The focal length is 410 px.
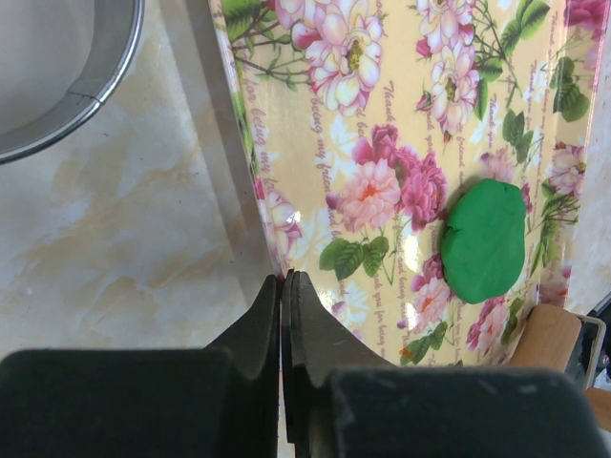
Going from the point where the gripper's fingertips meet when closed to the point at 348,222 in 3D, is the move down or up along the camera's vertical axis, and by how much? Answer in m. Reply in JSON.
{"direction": "up", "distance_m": 0.022}

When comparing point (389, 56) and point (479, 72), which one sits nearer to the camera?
point (389, 56)

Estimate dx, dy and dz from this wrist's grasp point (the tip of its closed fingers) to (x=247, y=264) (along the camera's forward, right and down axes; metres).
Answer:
(0.003, -0.015, -0.006)

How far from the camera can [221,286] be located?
148 mm

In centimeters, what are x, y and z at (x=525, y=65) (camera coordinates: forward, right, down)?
(20.9, 11.0, -8.2)

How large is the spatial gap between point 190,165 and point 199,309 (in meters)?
0.052

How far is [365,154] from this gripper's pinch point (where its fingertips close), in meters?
0.059

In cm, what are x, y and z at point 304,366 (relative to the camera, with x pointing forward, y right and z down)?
(7.2, 0.0, 2.4)

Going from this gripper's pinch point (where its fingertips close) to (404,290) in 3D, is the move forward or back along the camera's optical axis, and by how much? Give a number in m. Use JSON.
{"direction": "forward", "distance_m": 0.056}

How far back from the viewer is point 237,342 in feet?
0.280

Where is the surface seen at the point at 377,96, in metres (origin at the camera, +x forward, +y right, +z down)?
(0.159, 0.027, -0.051)

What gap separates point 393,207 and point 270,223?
6.4cm

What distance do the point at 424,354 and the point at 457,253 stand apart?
0.064 m

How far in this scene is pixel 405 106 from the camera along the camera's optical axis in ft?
0.552

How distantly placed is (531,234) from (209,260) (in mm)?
217

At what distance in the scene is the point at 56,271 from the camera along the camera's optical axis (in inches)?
4.50

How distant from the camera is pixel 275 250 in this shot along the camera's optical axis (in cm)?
14.6

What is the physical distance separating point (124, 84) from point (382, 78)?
93 mm

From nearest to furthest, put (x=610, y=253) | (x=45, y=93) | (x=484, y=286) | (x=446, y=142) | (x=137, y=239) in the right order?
(x=45, y=93) → (x=137, y=239) → (x=446, y=142) → (x=484, y=286) → (x=610, y=253)

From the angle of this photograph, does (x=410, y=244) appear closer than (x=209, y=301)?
No

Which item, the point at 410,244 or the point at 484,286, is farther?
the point at 484,286

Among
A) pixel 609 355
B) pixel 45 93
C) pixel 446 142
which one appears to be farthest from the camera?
pixel 609 355

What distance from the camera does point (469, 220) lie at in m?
0.206

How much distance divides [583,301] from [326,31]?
1.186 feet

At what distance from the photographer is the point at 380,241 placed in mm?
183

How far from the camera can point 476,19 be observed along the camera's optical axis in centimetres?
17.8

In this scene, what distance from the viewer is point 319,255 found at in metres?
0.166
